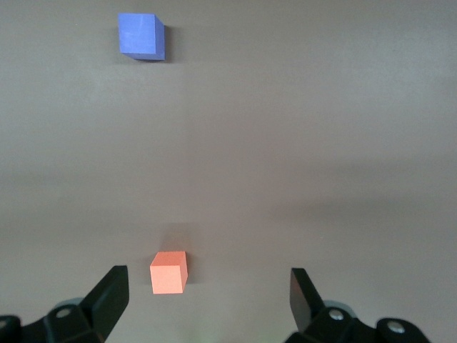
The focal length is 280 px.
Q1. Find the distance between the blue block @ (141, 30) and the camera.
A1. Depth: 44.5 centimeters.

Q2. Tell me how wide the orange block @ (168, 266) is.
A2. My estimate is 7.6 centimeters.

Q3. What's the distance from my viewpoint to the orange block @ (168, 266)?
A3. About 54.4 centimeters.

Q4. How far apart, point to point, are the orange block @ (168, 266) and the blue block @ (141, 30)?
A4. Best guess: 42.8 centimeters.

